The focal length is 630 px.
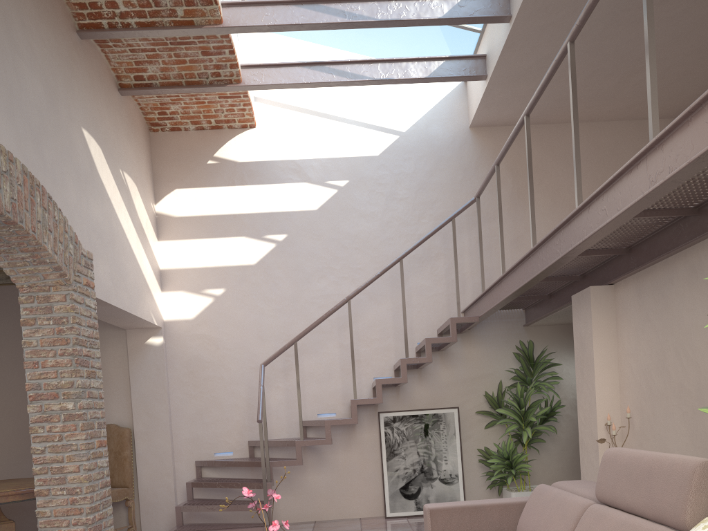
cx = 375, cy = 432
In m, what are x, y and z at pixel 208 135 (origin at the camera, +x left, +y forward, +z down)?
(1.82, 6.84, -3.25)

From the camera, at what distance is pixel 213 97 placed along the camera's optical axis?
20.9 ft

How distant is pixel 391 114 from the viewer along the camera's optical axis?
6.92 meters

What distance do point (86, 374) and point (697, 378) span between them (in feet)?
13.8

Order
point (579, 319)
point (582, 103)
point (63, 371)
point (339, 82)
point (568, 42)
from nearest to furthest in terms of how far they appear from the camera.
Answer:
point (568, 42)
point (63, 371)
point (579, 319)
point (339, 82)
point (582, 103)

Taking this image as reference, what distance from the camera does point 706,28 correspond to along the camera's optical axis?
17.5 ft

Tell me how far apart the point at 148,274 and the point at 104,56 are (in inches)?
75.8

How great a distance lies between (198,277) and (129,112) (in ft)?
5.52

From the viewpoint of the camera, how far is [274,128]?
6.87 metres

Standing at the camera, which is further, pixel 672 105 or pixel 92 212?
pixel 672 105

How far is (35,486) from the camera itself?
460 centimetres

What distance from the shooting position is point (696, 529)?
2.03 m

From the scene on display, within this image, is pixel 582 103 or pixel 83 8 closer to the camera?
pixel 83 8

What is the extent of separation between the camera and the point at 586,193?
704cm

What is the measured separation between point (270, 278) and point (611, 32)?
3.92m

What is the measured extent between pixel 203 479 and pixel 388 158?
4048 mm

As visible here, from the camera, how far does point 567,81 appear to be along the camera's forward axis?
609 cm

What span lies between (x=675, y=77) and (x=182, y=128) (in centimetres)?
508

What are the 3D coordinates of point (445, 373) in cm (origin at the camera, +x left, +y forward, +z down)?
(-79, 703, -67)

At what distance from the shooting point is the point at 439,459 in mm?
6911

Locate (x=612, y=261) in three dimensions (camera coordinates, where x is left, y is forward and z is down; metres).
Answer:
(-1.78, 4.70, -1.29)

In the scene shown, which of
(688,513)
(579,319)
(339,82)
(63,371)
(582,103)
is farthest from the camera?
(582,103)

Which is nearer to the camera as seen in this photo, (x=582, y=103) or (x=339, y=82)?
(x=339, y=82)
